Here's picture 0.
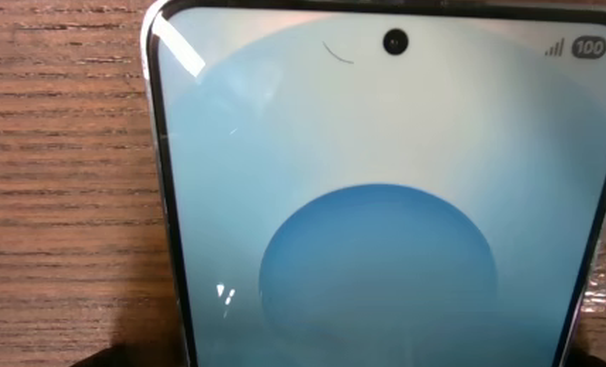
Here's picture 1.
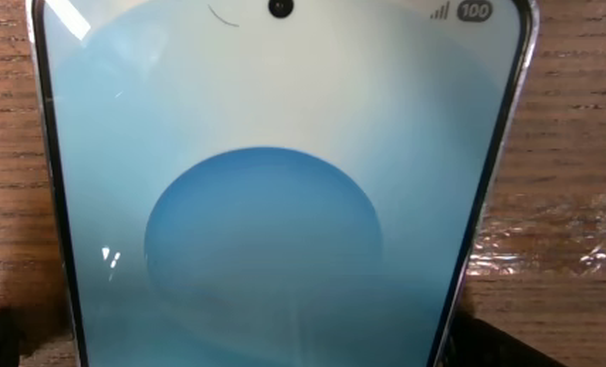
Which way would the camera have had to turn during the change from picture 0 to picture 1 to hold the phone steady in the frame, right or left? left
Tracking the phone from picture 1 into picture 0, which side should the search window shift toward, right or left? right
